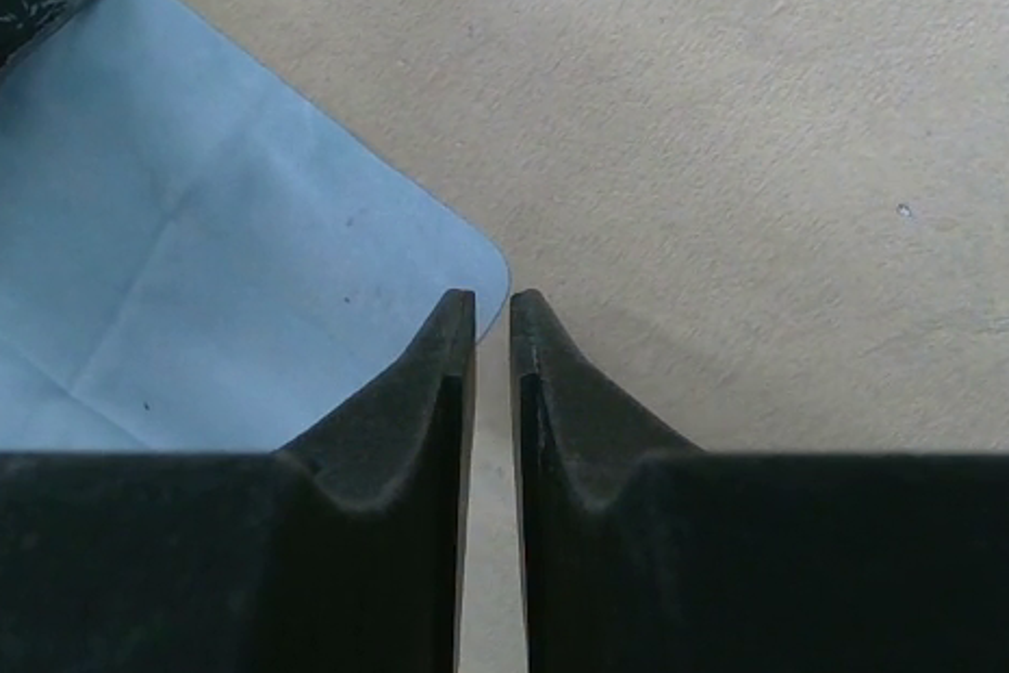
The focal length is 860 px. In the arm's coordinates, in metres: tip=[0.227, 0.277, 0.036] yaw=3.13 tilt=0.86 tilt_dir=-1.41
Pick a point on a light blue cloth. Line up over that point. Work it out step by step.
Light blue cloth: at (159, 255)
Spot straight below the gripper: (516, 289)
Error right in the image ≈ -0.080 m
Error up in the image ≈ 0.005 m
Image right, in the arm's axes = (cos(yaw), sin(yaw)) = (cos(3.13), sin(3.13)) = (-1.000, 0.012)
Image up, in the arm's axes = (-sin(yaw), cos(yaw)) = (-0.012, -1.000)
Move = error right × image right + error up × image up = -0.080 × (-1.000, 0.012) + 0.005 × (-0.012, -1.000) = (0.080, -0.006) m
New position = tip + move = (0.227, 0.277) + (0.080, -0.006) = (0.307, 0.271) m
Distance to move = √(0.080² + (-0.006)²) = 0.080 m
Lined up already (within 0.02 m)? 0.080 ≥ 0.02, so no
